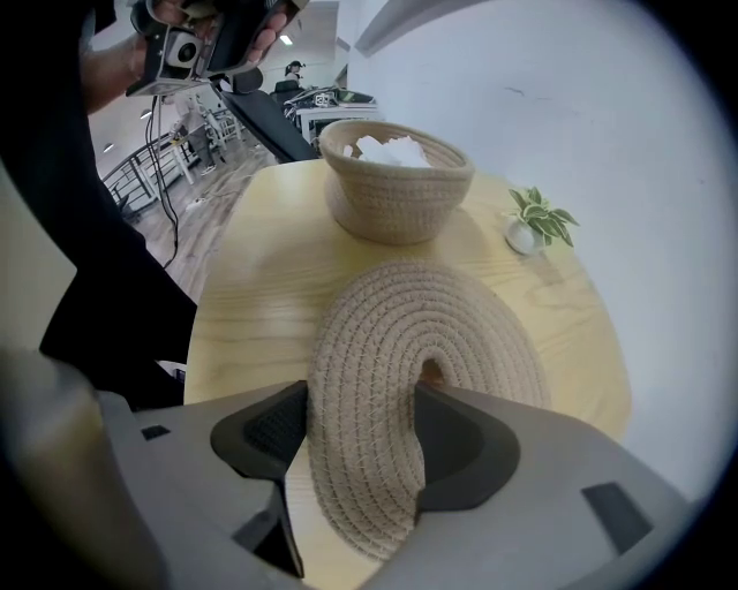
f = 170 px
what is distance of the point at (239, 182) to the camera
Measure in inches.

63.0 inches

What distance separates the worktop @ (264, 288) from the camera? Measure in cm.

16.0 centimeters

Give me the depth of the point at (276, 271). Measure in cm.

17.0 centimeters

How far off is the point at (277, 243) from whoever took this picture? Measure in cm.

18.6 centimeters

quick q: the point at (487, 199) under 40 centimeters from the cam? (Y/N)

Y

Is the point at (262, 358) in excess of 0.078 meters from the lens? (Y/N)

Y

